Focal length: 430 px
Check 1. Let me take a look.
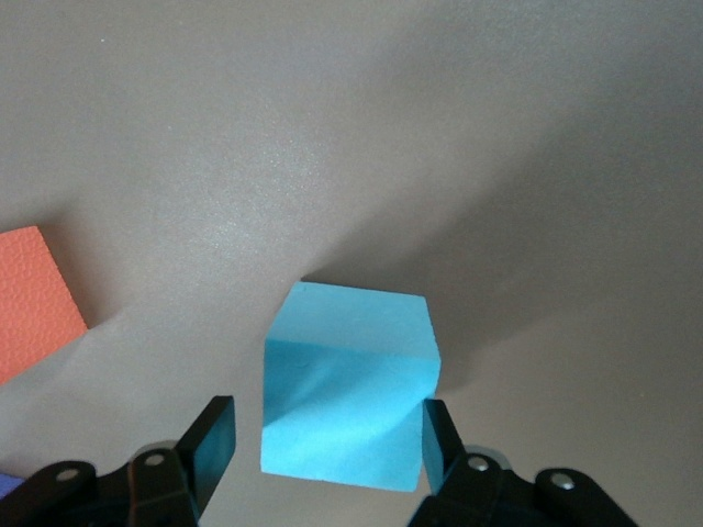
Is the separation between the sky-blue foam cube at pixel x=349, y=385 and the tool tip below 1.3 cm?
no
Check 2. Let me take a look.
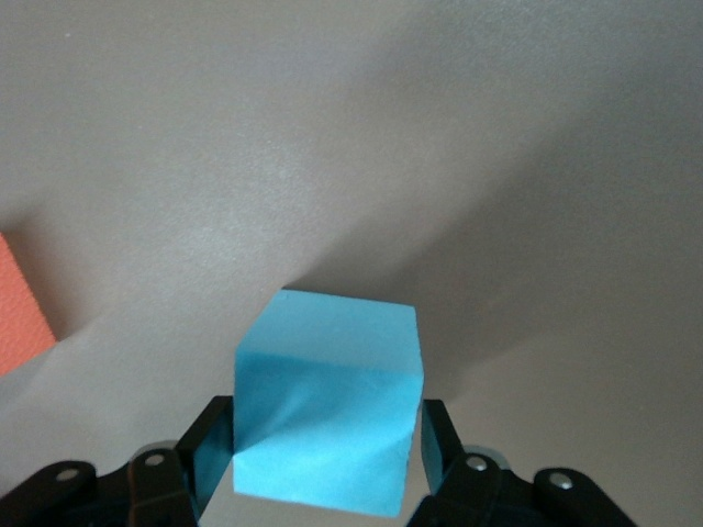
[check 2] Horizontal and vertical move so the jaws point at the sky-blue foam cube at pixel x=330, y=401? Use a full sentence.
Pointing the fingers straight at the sky-blue foam cube at pixel x=330, y=401 calls for a shift of 0.2 cm right and 2.2 cm up.
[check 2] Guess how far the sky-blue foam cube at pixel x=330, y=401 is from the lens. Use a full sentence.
Along the camera's viewing axis, the sky-blue foam cube at pixel x=330, y=401 is 13.7 cm out.
